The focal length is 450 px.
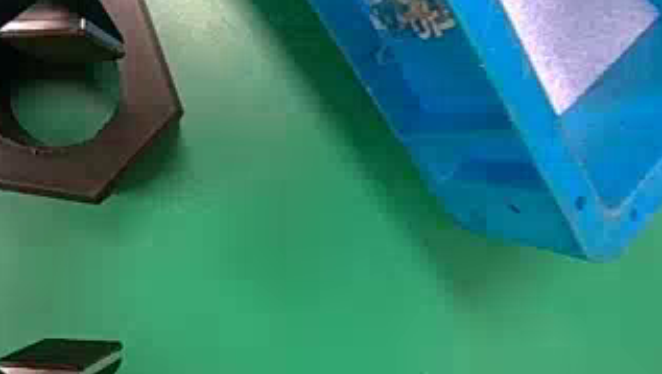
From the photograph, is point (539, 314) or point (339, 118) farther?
point (539, 314)

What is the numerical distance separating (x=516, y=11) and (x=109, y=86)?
9.45 inches

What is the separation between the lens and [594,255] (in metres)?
0.195

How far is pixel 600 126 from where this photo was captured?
0.260 m

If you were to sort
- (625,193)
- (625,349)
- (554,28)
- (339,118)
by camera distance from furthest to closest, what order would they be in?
(625,349) → (554,28) → (339,118) → (625,193)

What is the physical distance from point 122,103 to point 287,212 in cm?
10.6

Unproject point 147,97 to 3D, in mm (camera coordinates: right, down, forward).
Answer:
(-72, -35, 178)

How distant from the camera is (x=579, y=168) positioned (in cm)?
18.7

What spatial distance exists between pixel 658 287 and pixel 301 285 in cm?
30.3

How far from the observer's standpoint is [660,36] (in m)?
0.299

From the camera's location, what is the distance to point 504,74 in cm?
16.9

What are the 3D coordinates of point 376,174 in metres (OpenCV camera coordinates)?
(0.027, -0.007, 0.270)

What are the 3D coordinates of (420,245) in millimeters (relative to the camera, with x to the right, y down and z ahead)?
(56, 37, 283)

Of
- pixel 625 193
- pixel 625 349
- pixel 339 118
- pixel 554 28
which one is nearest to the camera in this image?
pixel 625 193

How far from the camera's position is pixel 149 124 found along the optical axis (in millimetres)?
178

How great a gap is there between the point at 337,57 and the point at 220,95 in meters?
0.069

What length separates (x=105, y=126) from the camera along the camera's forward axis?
17.4 cm

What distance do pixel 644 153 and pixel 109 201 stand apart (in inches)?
10.35

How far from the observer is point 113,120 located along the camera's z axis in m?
0.175

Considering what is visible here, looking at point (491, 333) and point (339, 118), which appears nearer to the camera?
point (339, 118)

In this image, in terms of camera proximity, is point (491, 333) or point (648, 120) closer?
point (648, 120)

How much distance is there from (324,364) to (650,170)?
19.8 centimetres

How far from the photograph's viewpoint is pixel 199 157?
234mm
